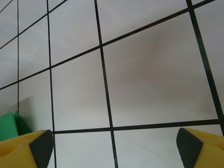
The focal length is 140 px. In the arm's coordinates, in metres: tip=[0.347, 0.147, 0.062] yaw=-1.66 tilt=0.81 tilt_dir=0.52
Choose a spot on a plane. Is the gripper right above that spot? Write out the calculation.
Plane: pixel (8, 126)
Where the gripper would land: (141, 127)
Gap right in the image ≈ -0.221 m
Gap up in the image ≈ -0.008 m
Image right, in the arm's axes = (cos(yaw), sin(yaw)) = (cos(-1.66), sin(-1.66)) = (-0.089, -0.996)
Image up, in the arm's axes = (-sin(yaw), cos(yaw)) = (0.996, -0.089)
Move = gap right × image right + gap up × image up = -0.221 × (-0.089, -0.996) + (-0.008) × (0.996, -0.089) = (0.012, 0.221) m
New position = tip + move = (0.347, 0.147) + (0.012, 0.221) = (0.359, 0.368) m
Length of the move = √(0.012² + 0.221²) = 0.221 m
Lined up (within 0.02 m)? 0.221 ≥ 0.02, so no
